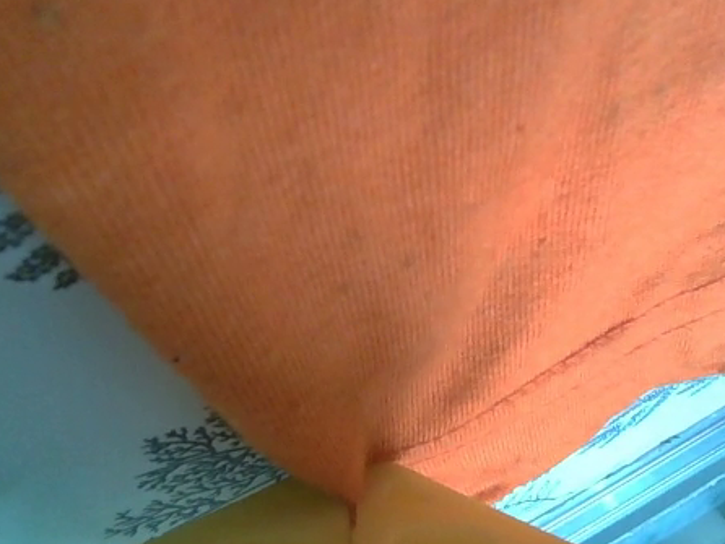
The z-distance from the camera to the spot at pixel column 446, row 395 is 93 mm.
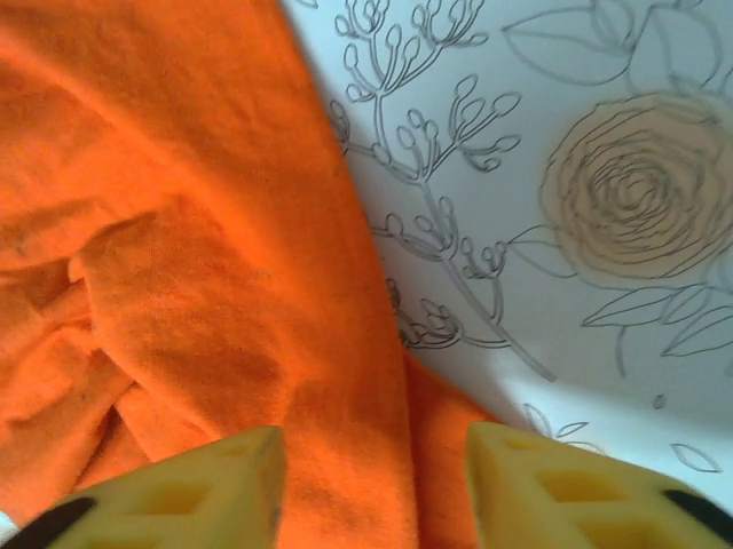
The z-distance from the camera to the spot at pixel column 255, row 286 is 118 mm.
